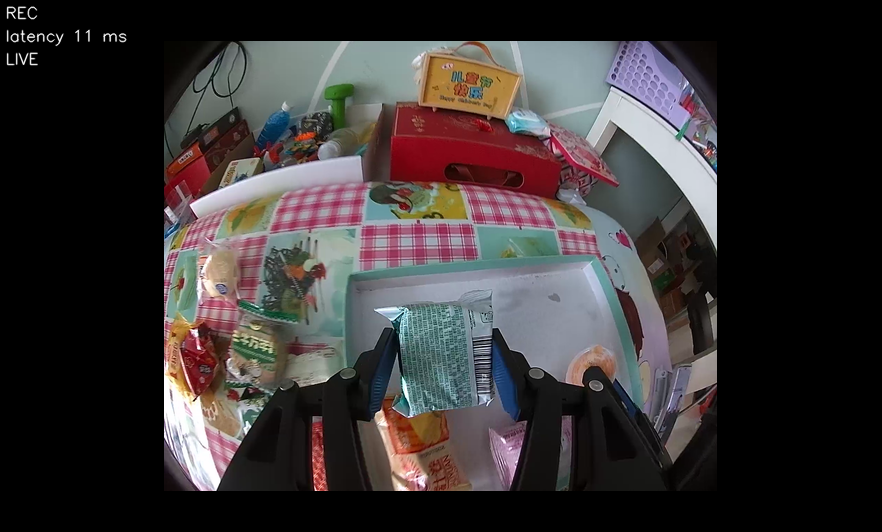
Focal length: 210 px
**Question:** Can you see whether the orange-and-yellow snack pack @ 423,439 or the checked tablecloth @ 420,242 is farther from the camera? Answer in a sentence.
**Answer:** For the orange-and-yellow snack pack @ 423,439 versus the checked tablecloth @ 420,242, the deeper object is the checked tablecloth.

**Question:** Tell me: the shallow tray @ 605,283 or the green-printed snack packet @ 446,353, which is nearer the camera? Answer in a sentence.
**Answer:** Of the green-printed snack packet @ 446,353 and the shallow tray @ 605,283, the one nearer the lens is the green-printed snack packet.

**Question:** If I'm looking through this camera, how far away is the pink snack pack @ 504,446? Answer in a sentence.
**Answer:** Measured from the camera, the pink snack pack @ 504,446 is 118 mm away.

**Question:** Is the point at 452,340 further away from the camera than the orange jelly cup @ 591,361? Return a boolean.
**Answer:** false

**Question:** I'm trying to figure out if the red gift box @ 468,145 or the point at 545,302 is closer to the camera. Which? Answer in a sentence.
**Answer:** In the depth comparison of the red gift box @ 468,145 and the point at 545,302, the closer one is the point at 545,302.

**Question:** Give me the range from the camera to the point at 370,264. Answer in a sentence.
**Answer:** From where the picture was taken, the point at 370,264 is about 206 mm away.

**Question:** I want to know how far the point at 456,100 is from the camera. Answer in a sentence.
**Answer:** In this image, the depth of the point at 456,100 is roughly 334 mm.

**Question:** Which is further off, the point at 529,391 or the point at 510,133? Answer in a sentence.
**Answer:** Ranking the point at 529,391 and the point at 510,133 by depth, the farther comes out as the point at 510,133.

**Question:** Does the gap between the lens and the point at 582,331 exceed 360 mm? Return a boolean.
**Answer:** false

